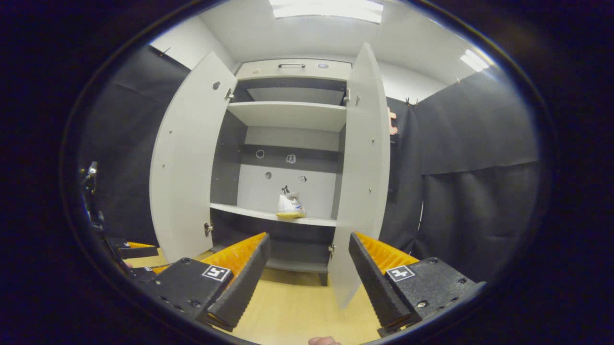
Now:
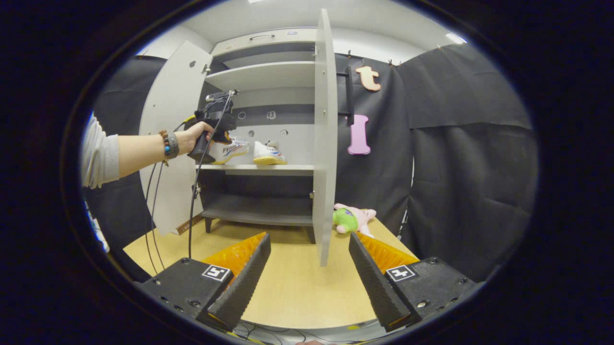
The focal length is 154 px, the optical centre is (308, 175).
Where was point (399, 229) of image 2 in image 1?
hidden
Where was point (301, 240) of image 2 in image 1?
[314, 283]
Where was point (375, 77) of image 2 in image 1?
[392, 120]
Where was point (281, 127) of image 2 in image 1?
[299, 172]
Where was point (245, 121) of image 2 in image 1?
[263, 161]
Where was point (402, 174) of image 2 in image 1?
[410, 219]
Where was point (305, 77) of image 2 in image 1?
[331, 122]
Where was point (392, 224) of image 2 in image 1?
hidden
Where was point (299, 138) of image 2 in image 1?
[317, 186]
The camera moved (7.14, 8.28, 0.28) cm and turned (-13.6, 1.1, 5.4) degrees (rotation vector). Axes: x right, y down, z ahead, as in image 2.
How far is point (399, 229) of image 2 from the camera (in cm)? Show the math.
In image 1: hidden, so can't triangulate
Estimated depth ≈ 111.4 cm
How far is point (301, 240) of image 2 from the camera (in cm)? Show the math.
In image 1: (314, 283)
Lens distortion: too large to triangulate
Estimated depth ≈ 55.3 cm
